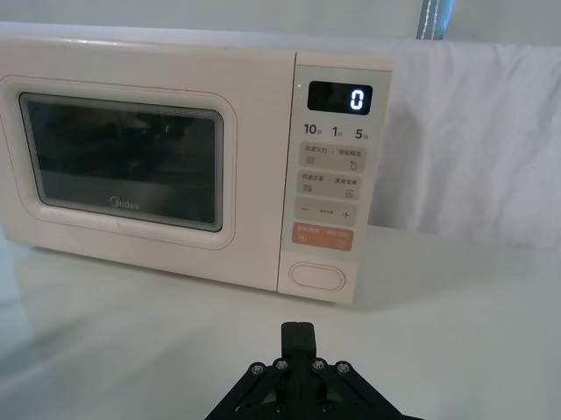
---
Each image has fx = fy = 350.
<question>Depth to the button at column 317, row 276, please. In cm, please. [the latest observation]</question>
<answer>35.8</answer>
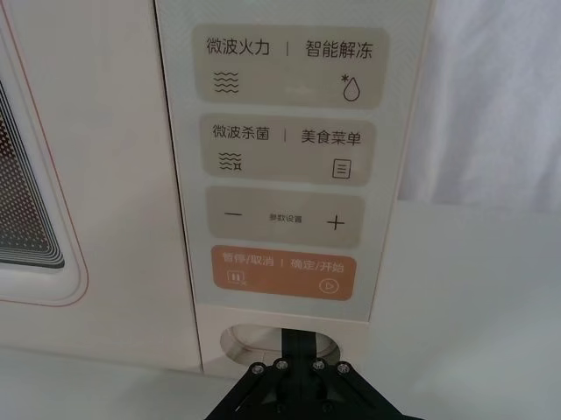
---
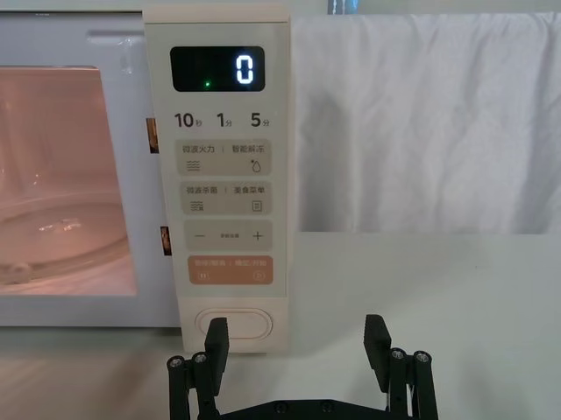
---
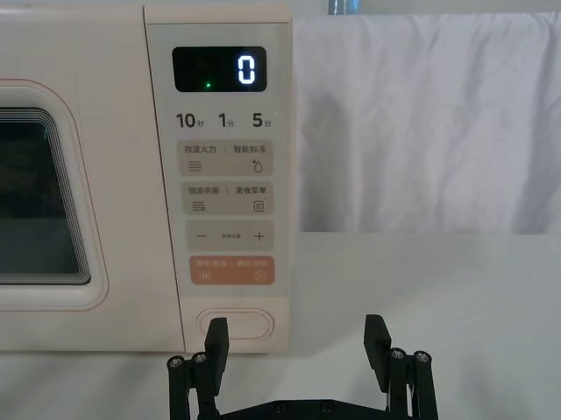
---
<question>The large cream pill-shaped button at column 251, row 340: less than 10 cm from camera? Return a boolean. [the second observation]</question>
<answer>false</answer>
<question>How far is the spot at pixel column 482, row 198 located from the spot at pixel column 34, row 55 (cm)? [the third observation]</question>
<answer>62.0</answer>
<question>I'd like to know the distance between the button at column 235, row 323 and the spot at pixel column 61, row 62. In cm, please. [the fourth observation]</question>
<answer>20.2</answer>
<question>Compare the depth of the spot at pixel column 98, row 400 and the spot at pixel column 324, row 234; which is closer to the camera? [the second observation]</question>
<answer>spot at pixel column 324, row 234</answer>
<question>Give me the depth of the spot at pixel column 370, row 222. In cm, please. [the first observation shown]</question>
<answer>70.3</answer>
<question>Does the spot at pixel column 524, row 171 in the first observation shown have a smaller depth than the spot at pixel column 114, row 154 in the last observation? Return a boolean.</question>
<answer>false</answer>
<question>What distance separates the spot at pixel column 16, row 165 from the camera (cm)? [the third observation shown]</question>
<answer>49.9</answer>
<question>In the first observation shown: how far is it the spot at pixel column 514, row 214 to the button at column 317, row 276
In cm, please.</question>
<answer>47.4</answer>
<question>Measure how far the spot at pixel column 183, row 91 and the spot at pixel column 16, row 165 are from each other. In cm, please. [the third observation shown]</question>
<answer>44.6</answer>
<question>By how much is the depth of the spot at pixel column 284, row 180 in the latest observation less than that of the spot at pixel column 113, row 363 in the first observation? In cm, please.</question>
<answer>7.1</answer>
